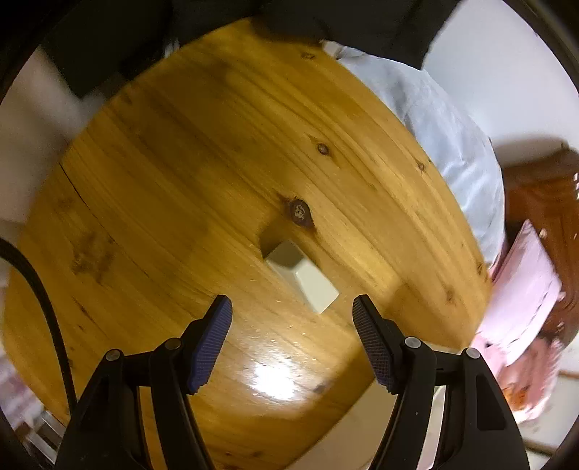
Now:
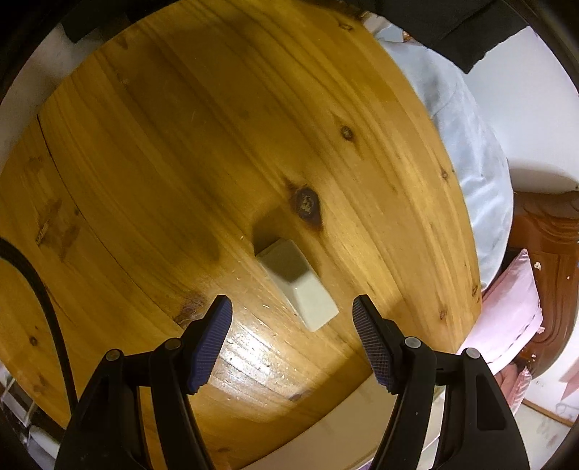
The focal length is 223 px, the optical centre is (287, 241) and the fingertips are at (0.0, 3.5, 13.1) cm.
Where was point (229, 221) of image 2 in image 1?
[238, 233]
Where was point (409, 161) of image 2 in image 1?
[384, 161]
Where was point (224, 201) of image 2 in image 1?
[232, 219]
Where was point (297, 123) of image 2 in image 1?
[280, 149]
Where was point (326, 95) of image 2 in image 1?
[300, 121]
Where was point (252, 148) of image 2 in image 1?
[248, 174]
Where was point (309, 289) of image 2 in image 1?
[313, 282]
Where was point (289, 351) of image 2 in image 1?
[305, 342]
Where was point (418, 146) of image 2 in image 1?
[391, 147]
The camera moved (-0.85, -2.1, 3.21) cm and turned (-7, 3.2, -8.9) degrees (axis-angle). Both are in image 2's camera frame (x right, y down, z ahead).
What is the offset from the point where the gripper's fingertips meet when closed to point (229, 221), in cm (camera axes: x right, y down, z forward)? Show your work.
Match in image 1: (238, 233)
Lens distortion: small
With the camera's turn undone = (238, 233) rotated by (7, -3.2, 8.9) degrees = (228, 197)
Parallax in y = 197 - 221 = -24 px
Pixels from centre = 197 - 241 = -44 px
Depth = (focal length × move down - pixels from centre × move ahead) / parallax = (223 × (-2.1) - (-44) × 3.21) / (-24) = (-468.3 - (-141.24)) / (-24) = -327.06 / (-24) = 13.6 cm
Right of the camera = (x - centre x) × depth / focal length = (229 - 287) × 13.6 / 223 = -3.5 cm
Down from the camera = (y - centre y) × depth / focal length = (221 - 241) × 13.6 / 223 = -1.2 cm
Offset = (right, down, depth) - fingertips = (-3.5, -1.2, 13.6) - (0.0, 3.5, 13.1) = (-3.5, -4.7, 0.5) cm
Would the fingertips close on that exact spot? no
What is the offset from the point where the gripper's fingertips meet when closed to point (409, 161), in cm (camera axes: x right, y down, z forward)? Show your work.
Match in image 1: (384, 161)
Lens distortion: too large to triangulate
Estimated depth ≈ 18.4 cm
Right of the camera ≈ 11.9 cm
Down from the camera ≈ -7.9 cm
Offset = (right, down, depth) - fingertips = (11.9, -7.9, 18.4) - (0.0, 3.5, 13.1) = (11.9, -11.4, 5.3) cm
Would the fingertips close on that exact spot? no
